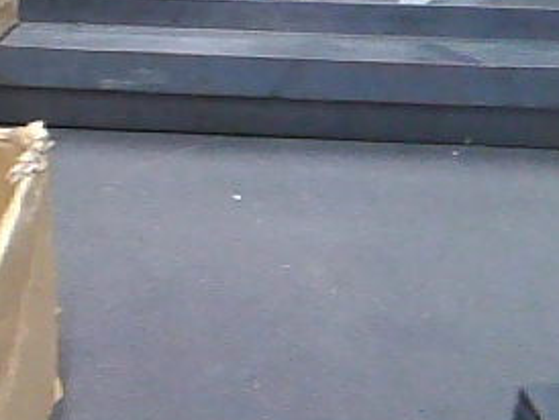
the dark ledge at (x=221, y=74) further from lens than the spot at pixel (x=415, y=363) yes
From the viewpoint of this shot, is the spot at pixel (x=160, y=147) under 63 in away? yes
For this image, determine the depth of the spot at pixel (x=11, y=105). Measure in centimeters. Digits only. 89.7
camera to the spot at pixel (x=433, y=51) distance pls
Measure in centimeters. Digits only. 114.8
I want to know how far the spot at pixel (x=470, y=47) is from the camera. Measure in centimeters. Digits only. 118.6
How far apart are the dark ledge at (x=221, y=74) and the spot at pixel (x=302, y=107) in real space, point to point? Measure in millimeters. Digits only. 80
